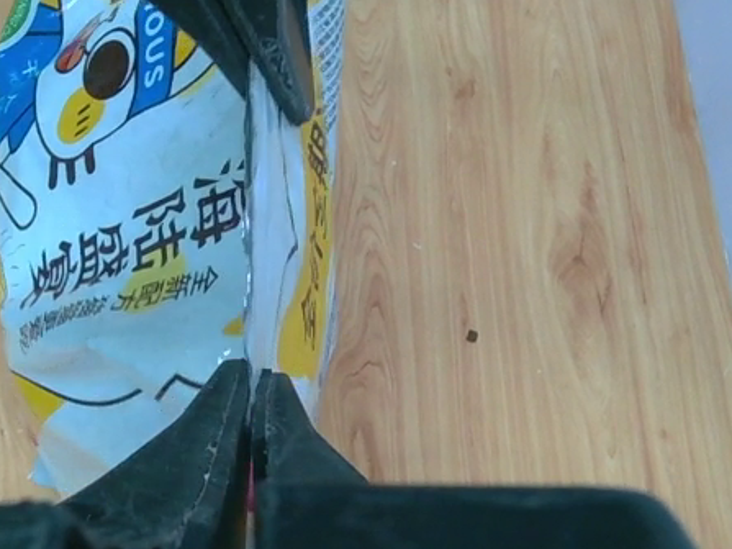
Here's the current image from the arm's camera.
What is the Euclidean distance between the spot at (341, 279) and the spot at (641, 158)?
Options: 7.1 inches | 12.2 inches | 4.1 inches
12.2 inches
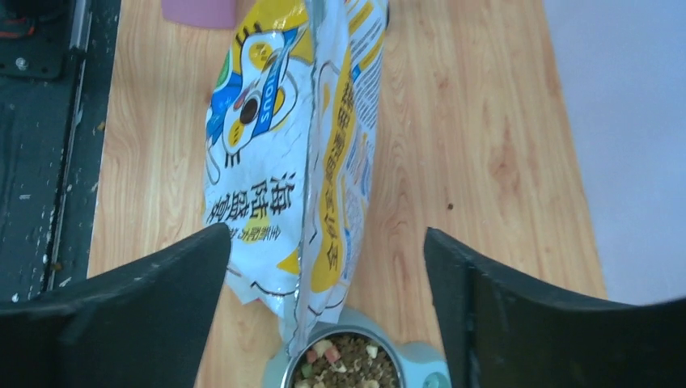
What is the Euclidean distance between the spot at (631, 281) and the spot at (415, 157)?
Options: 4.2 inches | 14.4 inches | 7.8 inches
14.4 inches
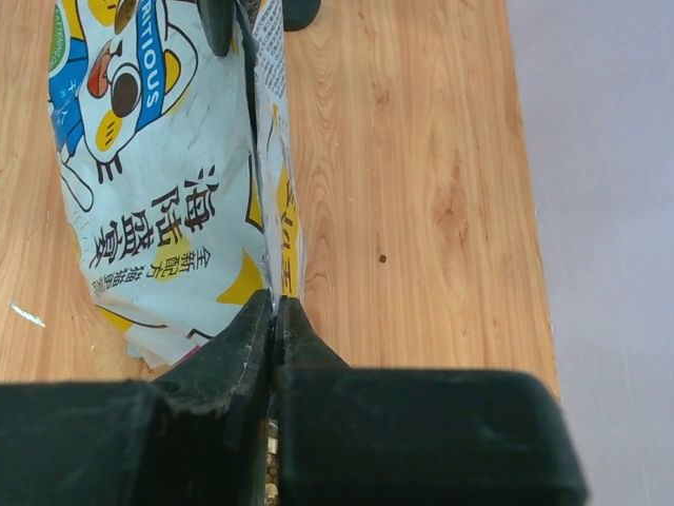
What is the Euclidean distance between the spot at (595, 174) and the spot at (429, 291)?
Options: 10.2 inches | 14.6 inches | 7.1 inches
10.2 inches
